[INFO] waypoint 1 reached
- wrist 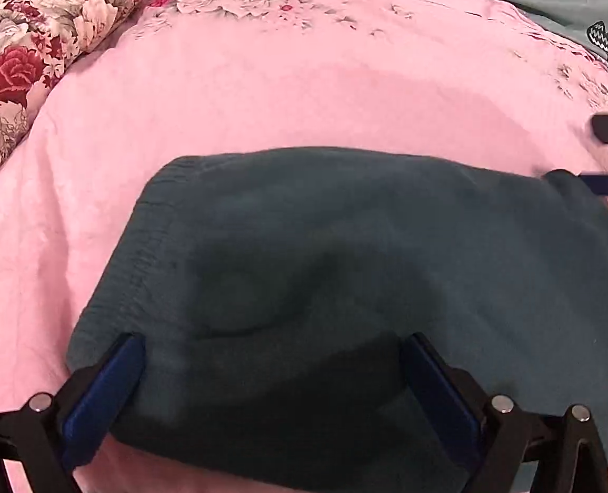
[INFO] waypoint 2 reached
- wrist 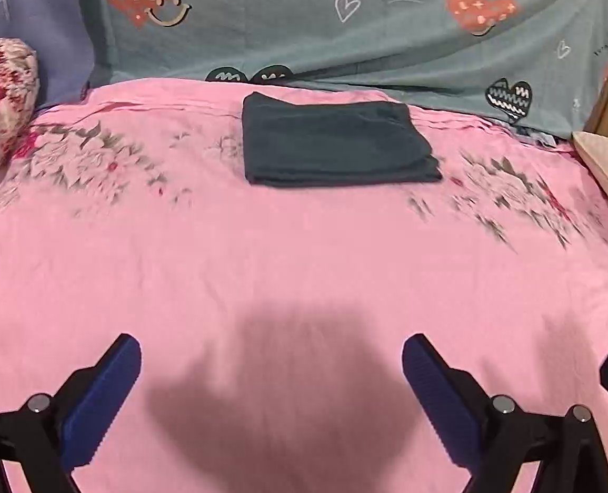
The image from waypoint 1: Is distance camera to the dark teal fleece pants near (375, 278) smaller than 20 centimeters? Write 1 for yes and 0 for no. 1
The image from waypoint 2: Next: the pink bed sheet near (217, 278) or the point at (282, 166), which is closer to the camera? pink bed sheet near (217, 278)
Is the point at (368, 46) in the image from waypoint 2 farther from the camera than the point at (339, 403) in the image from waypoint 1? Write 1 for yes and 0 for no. 1
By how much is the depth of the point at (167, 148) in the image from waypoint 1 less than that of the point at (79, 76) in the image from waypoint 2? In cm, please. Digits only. 21.2
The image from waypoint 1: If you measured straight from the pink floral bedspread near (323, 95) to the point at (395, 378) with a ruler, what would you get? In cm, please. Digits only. 18.9
